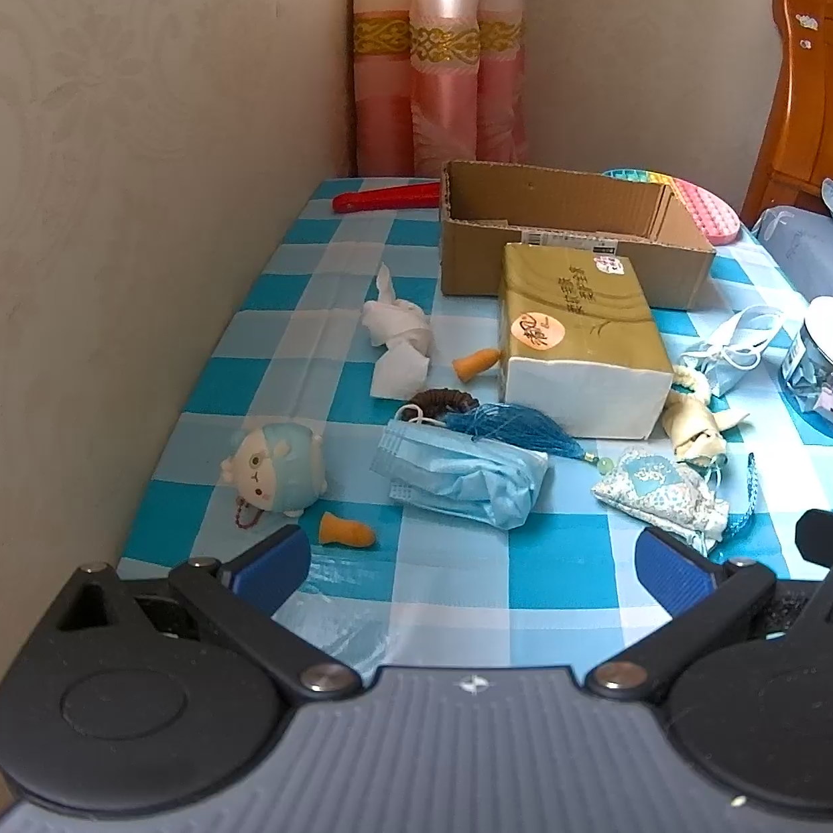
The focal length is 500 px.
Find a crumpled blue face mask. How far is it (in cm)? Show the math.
Position in the image: (459, 475)
Edges: (378, 441), (537, 501)
Size in pixels = √((537 − 378)² + (501 − 441)²) = 170 px
True size ≈ 8.4 cm
Distance = focal length × true size ÷ size in pixels = 500 × 8.4 ÷ 170 = 24.7 cm
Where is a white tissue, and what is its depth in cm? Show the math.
Position in the image: (399, 338)
Edges: (368, 335), (431, 327)
Size in pixels = √((431 − 368)² + (335 − 327)²) = 64 px
True size ≈ 4.3 cm
Distance = focal length × true size ÷ size in pixels = 500 × 4.3 ÷ 64 = 33.6 cm
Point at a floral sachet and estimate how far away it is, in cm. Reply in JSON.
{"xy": [660, 495], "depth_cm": 25.0}
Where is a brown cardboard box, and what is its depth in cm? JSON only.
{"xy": [576, 238], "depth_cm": 35.5}
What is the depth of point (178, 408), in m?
0.30
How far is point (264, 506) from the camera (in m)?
0.23
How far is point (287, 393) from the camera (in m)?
0.32
